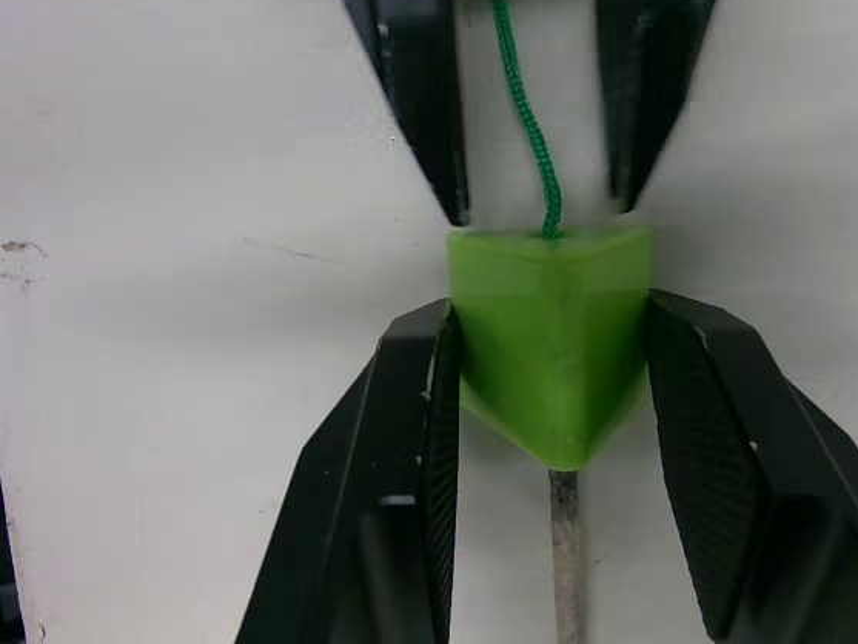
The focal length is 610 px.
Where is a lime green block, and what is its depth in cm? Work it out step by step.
Pixel: (549, 311)
Endpoints: (549, 242), (555, 467)
Span in the image = √((555 - 549)² + (467 - 242)²) = 225 px
Physical span ≈ 3.1 cm
Depth = focal length · physical span / span in the image = 610 · 3.1 / 225 = 8.4 cm
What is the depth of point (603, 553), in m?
0.100
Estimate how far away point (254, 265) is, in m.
0.104
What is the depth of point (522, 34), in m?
0.097
